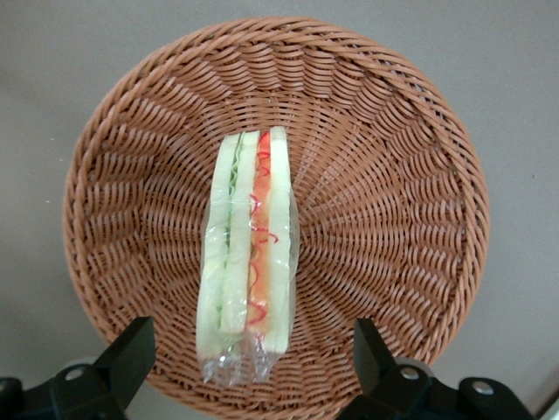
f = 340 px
Prompt: Does a rightward nudge carry the basket at <410, 201> away from the centre or toward the centre of the image?
Response: away from the centre

Prompt: Were the photo reflected across its horizontal midline, where would the basket at <410, 201> end up, right or left?
Response: right

